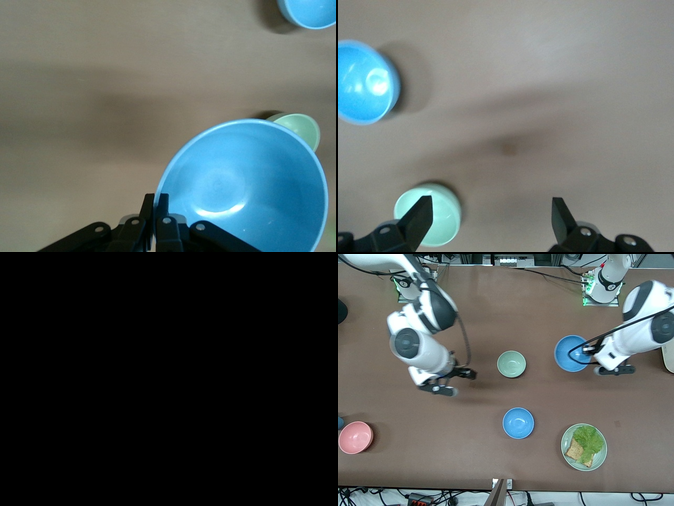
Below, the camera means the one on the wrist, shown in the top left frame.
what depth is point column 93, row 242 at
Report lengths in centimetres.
Roughly 10cm.

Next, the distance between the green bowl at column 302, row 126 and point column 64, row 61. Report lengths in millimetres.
Roughly 462mm.

